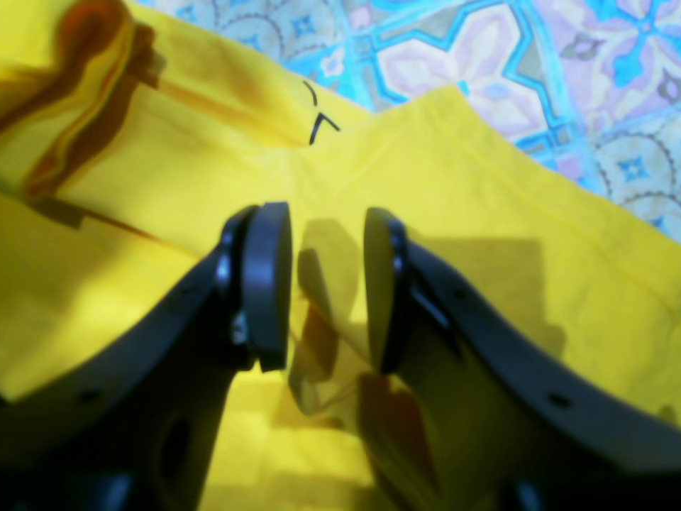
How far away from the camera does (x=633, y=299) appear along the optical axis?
0.17 metres

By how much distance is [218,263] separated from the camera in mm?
86

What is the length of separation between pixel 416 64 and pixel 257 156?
0.296 feet

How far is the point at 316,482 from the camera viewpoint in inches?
6.71

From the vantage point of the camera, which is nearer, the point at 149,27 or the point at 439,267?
the point at 439,267

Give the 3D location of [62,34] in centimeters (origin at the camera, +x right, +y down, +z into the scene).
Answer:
(-10.8, -8.6, 14.4)

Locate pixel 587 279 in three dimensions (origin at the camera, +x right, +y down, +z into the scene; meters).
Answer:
(0.103, 0.010, 0.167)

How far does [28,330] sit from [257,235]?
0.532 feet

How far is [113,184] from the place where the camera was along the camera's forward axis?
6.76 inches

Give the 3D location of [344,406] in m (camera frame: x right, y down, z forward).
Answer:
(0.001, 0.066, 0.169)

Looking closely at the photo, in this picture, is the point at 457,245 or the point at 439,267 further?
the point at 457,245

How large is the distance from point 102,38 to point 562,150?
208 mm

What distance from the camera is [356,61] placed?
0.628 ft

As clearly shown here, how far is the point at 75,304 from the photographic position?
180mm

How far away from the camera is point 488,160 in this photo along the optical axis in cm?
17.7

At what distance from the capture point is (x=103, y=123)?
16.8cm

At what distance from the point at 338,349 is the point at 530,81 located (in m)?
0.15

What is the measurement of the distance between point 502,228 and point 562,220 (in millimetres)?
25

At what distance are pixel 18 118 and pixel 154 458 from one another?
16.1 cm

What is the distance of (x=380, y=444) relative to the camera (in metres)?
0.17

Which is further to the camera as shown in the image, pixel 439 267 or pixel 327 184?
pixel 327 184
